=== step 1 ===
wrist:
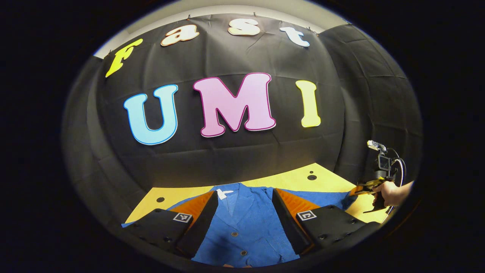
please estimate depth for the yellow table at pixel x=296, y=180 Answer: 60.5 cm
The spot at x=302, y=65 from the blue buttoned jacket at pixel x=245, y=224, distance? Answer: 94.1 cm
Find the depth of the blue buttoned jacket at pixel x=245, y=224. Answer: 34.7 cm
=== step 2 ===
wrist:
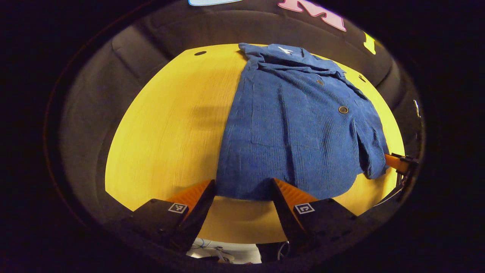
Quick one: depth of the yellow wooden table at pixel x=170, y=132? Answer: 20.0 cm
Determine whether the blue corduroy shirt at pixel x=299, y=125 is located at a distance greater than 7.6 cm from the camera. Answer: Yes
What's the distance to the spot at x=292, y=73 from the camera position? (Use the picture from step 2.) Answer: 25.2 cm
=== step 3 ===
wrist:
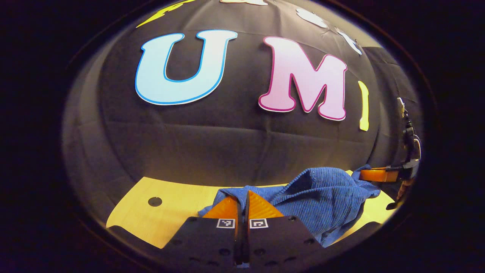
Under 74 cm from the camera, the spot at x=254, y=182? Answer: Yes
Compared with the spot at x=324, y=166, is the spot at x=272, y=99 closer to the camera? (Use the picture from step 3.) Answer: Yes
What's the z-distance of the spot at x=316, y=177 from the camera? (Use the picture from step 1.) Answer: 58.6 cm
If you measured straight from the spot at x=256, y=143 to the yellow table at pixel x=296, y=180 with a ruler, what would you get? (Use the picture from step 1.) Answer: 33.4 cm
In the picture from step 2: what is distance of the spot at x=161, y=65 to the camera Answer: 51.8 cm
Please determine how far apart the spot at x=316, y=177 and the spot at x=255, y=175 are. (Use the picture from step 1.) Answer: 37.2 cm
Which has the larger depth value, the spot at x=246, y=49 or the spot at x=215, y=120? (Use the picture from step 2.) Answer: The spot at x=246, y=49
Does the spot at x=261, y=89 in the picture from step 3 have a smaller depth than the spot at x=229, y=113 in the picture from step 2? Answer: No
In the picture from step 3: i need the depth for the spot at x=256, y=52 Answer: 27.5 cm
